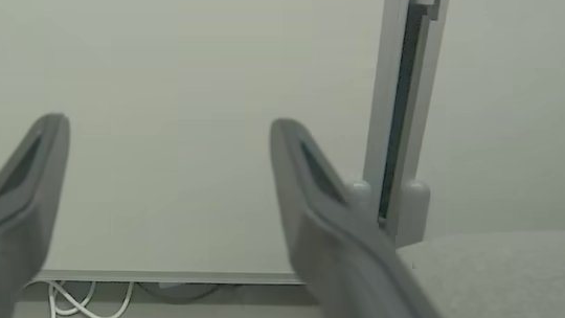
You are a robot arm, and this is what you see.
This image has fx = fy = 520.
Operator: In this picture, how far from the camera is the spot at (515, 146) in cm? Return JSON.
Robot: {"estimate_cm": 76.1}
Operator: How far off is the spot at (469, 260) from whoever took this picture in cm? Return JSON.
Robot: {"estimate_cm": 44.3}
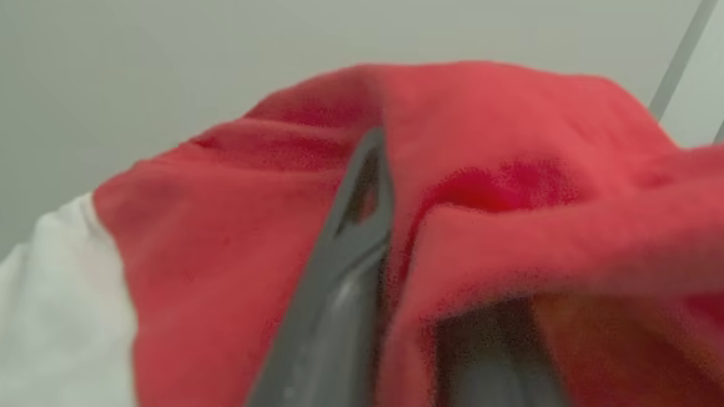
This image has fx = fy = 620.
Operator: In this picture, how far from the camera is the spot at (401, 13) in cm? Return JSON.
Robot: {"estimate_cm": 67.1}
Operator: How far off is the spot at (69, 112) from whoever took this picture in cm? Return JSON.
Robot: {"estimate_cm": 53.4}
